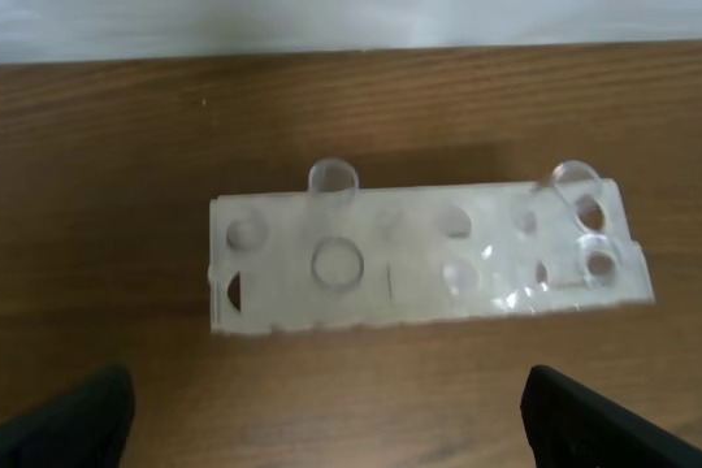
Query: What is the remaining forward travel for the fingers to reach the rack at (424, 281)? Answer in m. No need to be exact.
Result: 0.08 metres
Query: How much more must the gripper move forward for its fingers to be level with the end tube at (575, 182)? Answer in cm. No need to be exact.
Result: 12 centimetres
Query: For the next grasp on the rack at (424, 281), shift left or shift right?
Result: right
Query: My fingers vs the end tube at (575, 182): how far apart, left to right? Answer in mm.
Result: 105 millimetres to the right
